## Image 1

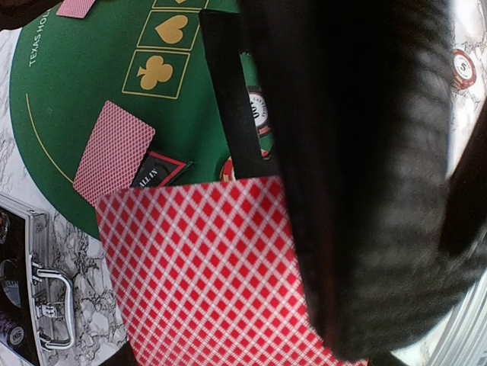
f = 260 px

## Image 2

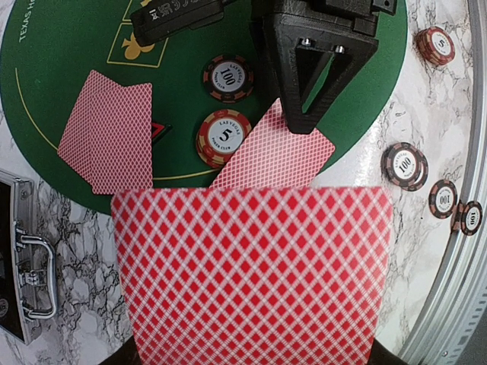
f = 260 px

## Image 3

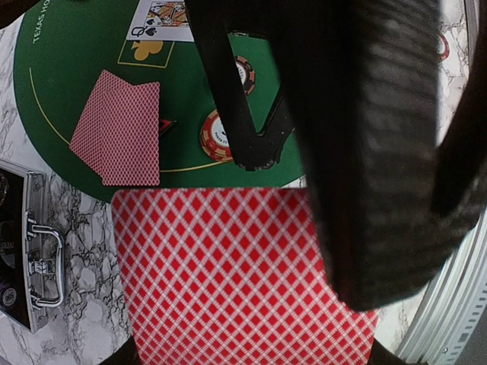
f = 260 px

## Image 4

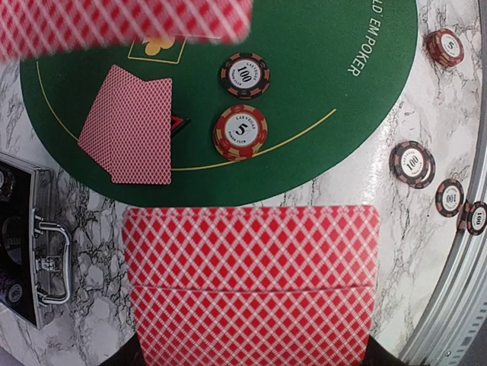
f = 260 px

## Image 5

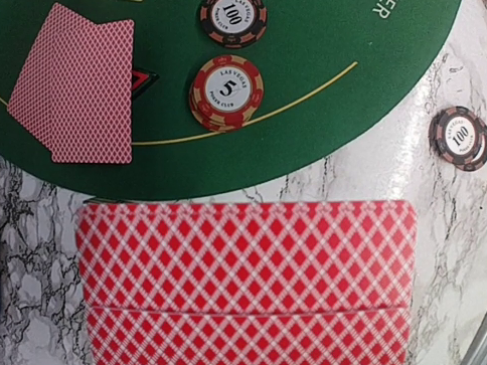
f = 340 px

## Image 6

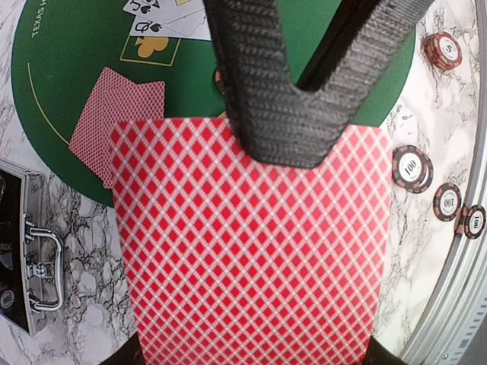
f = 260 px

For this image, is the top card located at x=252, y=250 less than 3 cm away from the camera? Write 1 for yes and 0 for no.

0

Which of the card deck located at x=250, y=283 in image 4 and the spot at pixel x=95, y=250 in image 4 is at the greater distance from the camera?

spot at pixel x=95, y=250 in image 4

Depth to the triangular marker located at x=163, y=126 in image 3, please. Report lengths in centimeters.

20.5

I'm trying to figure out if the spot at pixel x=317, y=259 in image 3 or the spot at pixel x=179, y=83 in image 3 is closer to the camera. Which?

spot at pixel x=317, y=259 in image 3

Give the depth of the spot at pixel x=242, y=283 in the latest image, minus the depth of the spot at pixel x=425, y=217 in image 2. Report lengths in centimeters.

-15.2

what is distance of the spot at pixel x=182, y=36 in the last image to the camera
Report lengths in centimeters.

19.8

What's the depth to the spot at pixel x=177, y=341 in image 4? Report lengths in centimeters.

5.8

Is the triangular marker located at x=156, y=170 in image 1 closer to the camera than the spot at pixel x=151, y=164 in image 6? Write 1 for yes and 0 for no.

0

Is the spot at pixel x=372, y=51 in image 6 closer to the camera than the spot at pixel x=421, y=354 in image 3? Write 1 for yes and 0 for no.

1

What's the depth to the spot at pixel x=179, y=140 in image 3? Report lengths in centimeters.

21.5

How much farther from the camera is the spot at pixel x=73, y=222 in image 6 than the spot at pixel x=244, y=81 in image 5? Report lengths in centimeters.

3.1

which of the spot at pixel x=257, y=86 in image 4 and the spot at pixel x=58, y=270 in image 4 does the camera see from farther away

spot at pixel x=58, y=270 in image 4

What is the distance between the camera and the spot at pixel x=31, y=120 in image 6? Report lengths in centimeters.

20.9

